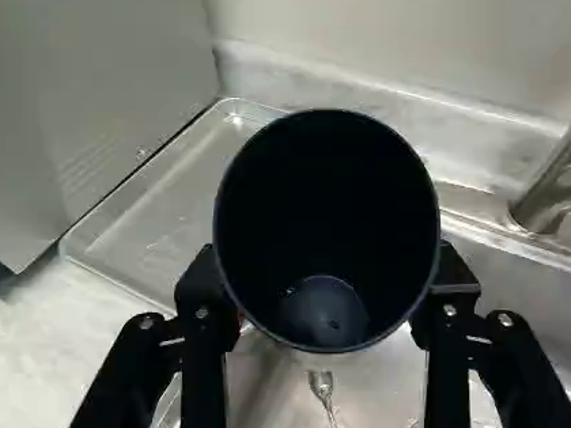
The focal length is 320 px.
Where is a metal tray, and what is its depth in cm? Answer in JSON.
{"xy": [142, 237], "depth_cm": 37.4}
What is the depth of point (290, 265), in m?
0.195
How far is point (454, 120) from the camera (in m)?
0.444
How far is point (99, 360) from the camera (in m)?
0.287
